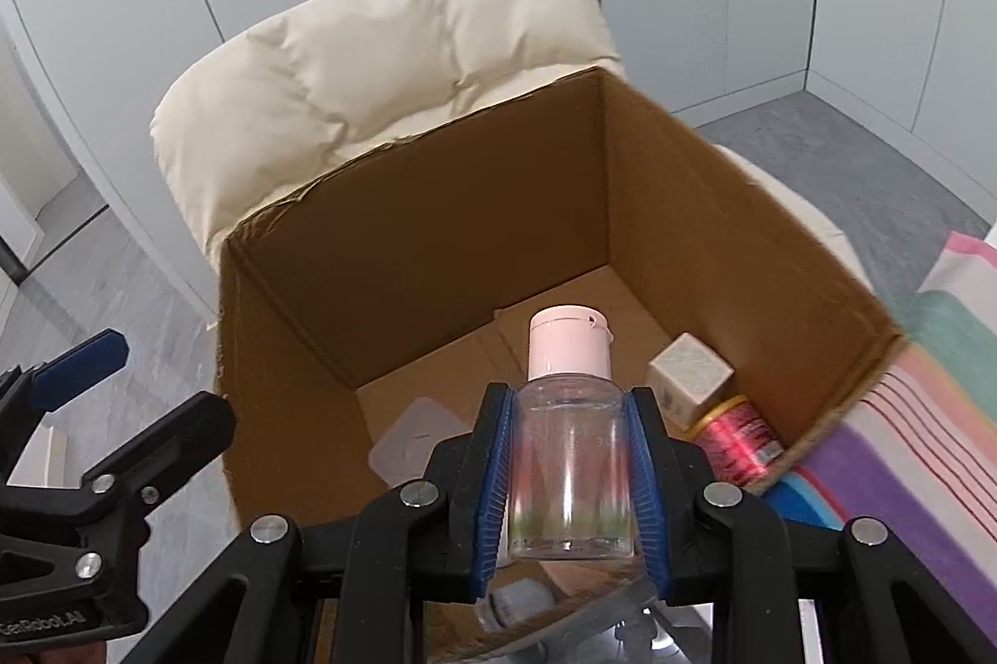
Q1. Width across the pink cap at <567, 337>, please. [cm]
A1. 2.0 centimetres

Q2. Identify whichever of the pink cap at <567, 337> and the striped cloth at <970, 450> lies farther from the camera.
a: the pink cap
b: the striped cloth
A2. b

